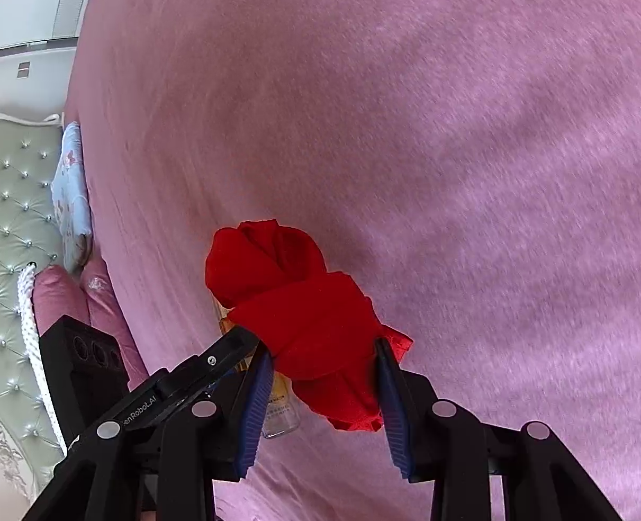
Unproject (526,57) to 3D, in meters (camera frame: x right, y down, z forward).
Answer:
(0.079, -0.078, 0.088)

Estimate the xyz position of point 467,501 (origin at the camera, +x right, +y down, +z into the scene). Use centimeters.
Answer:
(2.8, 4.6, 4.5)

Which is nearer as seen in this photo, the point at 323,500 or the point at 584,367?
the point at 584,367

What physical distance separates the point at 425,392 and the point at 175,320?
438 millimetres

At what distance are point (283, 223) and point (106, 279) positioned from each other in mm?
807

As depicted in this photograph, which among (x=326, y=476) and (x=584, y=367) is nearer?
(x=584, y=367)

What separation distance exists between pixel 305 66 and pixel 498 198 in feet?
0.416

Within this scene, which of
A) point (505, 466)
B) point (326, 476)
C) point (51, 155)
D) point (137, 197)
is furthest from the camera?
point (51, 155)

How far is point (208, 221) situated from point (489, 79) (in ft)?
0.820

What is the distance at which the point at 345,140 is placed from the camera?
0.159 m

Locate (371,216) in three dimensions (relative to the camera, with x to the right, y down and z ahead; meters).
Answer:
(0.026, -0.022, 0.160)

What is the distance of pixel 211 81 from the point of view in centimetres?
22.9

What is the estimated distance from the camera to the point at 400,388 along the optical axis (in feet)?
0.283

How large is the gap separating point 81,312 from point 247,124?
77.6cm

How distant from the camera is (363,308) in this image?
0.112 m

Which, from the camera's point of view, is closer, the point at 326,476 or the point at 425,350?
the point at 425,350

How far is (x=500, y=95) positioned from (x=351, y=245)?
0.107 m

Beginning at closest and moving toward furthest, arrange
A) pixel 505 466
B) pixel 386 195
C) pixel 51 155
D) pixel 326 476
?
pixel 505 466 → pixel 386 195 → pixel 326 476 → pixel 51 155

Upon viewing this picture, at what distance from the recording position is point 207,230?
0.288 meters

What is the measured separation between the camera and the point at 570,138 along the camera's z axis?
8.7cm

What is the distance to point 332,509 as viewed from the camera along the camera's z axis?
0.269m

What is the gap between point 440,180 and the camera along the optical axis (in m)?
0.130

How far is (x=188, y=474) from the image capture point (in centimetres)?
5.2
